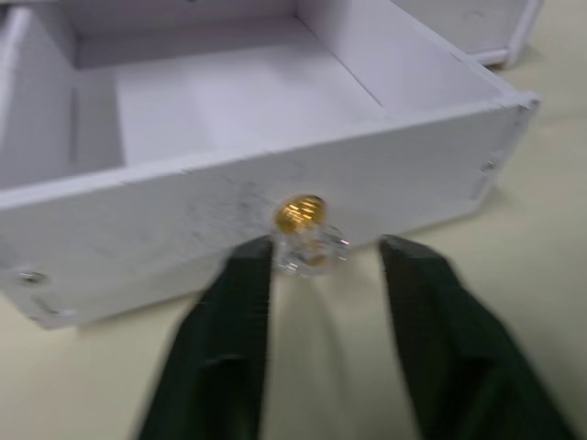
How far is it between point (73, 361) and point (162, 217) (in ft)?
0.17

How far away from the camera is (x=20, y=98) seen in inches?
4.22

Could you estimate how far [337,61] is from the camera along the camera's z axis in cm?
20.9

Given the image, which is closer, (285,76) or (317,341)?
(317,341)

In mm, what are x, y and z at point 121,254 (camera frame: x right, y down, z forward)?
(-46, 9, 96)

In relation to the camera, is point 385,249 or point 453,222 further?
point 453,222

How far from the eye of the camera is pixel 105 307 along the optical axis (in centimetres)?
10.8

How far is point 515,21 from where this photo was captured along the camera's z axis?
23.0 centimetres

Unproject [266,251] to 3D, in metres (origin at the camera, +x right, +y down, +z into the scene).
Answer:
(-0.006, 0.007, 0.083)

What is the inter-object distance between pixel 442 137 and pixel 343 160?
0.106ft

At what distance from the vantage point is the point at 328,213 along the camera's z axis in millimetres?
111

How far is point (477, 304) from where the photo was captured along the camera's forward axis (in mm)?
66

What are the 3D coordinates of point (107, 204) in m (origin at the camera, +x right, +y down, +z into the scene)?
(-0.043, -0.003, 0.084)

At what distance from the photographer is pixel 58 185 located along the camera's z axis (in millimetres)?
79

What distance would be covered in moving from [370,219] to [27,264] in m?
0.10

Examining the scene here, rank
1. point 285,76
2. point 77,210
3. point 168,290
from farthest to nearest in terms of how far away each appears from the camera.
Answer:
point 285,76
point 168,290
point 77,210

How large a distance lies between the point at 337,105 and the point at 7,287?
153mm

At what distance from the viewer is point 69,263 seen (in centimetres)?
9.2

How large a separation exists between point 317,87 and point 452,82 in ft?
0.26

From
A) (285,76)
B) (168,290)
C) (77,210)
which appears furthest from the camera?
(285,76)

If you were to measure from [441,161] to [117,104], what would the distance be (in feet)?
0.50

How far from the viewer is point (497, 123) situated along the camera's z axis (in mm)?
111
